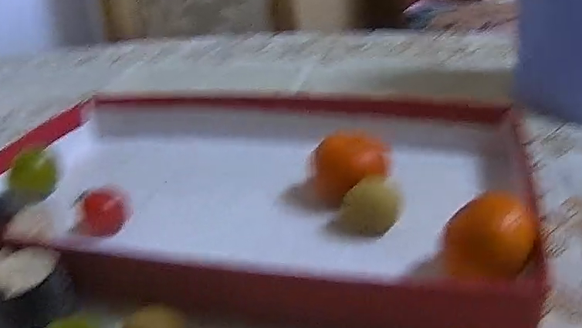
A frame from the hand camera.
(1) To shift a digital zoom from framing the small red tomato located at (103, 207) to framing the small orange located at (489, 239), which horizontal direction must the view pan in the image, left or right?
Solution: right
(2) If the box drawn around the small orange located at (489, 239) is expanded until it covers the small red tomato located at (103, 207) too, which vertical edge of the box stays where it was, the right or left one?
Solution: right
